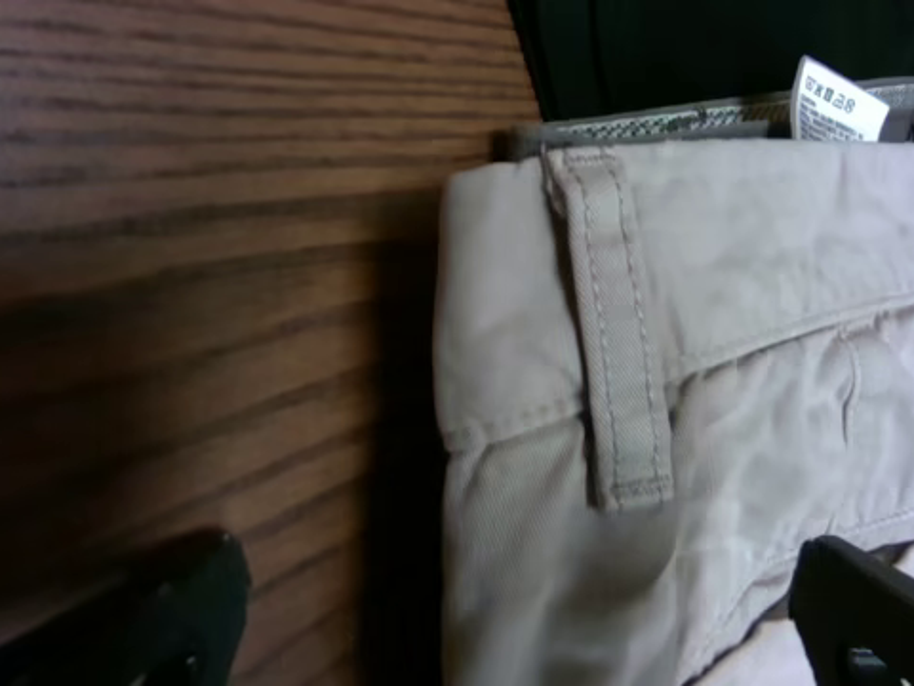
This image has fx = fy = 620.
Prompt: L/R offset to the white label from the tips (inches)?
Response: 3.1 right

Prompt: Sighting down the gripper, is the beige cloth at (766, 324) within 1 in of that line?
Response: No

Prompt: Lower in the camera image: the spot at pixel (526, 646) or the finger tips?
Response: The spot at pixel (526, 646)

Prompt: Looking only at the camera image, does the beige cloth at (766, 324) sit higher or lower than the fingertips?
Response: Higher

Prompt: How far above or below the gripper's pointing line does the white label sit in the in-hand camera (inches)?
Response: 2.3 up

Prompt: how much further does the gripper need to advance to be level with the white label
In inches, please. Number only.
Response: 3.6

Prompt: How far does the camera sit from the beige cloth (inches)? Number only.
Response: 4.8

